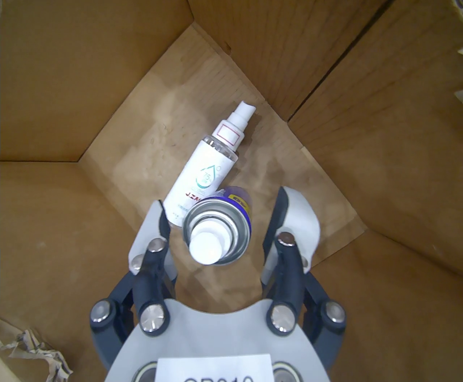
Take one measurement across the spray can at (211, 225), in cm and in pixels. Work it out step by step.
Physical span ~ 4.0 cm
Edges: (183, 225), (250, 225)
Span in pixels = 250 - 183 = 67 px
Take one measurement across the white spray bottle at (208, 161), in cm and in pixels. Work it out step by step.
Physical span ~ 3.5 cm
Edges: (194, 152), (227, 174)
Span in pixels = sqrt((227 - 194)**2 + (174 - 152)**2) = 40 px
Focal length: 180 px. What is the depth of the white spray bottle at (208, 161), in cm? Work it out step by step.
Distance from the camera = focal length * physical span / span in pixels = 180 * 3.5 / 40 = 15.8 cm
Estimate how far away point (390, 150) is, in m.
0.07
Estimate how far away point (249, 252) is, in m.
0.20
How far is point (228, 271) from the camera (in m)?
0.21
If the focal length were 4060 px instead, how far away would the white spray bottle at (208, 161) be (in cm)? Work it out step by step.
Distance from the camera = focal length * physical span / span in pixels = 4060 * 3.5 / 40 = 355.2 cm
